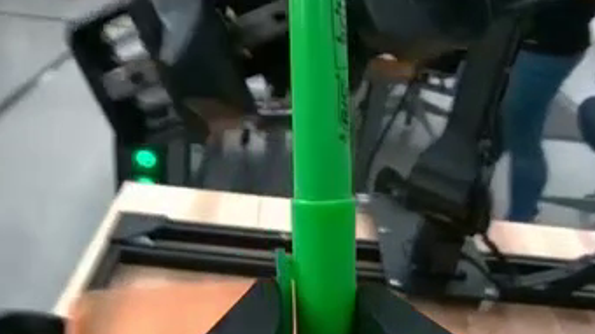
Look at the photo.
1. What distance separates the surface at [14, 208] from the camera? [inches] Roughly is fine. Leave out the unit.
86
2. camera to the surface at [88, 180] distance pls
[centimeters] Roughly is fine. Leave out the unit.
243
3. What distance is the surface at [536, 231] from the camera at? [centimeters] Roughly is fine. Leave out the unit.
78
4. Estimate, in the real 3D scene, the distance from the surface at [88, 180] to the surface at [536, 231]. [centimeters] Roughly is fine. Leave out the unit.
206
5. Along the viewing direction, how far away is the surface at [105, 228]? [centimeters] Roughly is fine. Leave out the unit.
67
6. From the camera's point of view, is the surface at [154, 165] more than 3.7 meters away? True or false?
False.
